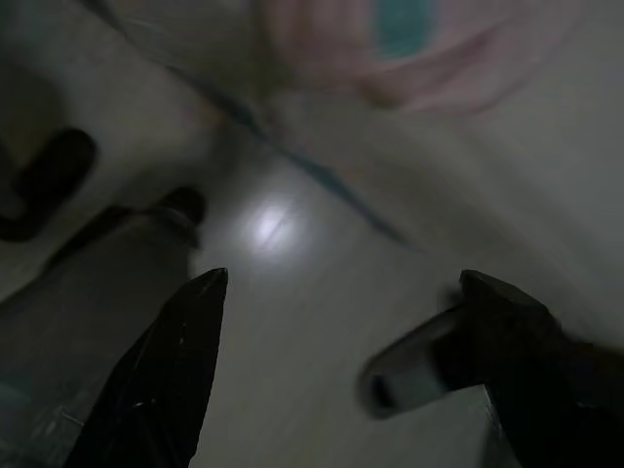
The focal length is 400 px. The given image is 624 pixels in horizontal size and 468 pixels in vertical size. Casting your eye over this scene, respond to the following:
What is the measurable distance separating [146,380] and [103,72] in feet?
2.040

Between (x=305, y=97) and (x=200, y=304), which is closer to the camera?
(x=200, y=304)

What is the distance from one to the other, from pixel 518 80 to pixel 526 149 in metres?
0.050

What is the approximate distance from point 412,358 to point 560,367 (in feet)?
2.101

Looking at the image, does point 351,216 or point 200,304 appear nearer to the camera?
point 200,304

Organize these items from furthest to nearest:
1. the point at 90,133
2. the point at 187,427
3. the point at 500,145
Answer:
the point at 90,133, the point at 500,145, the point at 187,427

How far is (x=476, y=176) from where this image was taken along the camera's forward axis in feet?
0.789

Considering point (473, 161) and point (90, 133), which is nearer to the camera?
point (473, 161)

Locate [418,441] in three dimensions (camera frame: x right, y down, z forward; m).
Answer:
(0.208, 0.420, 0.768)

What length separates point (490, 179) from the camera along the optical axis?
236mm

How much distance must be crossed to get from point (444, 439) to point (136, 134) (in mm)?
794

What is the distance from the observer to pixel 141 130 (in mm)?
585

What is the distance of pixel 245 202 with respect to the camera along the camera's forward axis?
624mm

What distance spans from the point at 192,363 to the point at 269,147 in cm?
55.8

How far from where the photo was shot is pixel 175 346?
0.077 m

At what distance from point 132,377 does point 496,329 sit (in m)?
0.077

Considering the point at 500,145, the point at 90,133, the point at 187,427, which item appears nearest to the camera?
the point at 187,427

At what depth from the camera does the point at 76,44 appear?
22.02 inches

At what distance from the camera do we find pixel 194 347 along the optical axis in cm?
8.5

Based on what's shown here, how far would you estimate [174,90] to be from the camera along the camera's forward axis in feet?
1.910

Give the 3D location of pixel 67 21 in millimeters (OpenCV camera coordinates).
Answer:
(-347, -291, 554)

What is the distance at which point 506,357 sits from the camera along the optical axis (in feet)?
0.279

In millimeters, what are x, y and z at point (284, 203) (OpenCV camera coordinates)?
(-46, -39, 632)
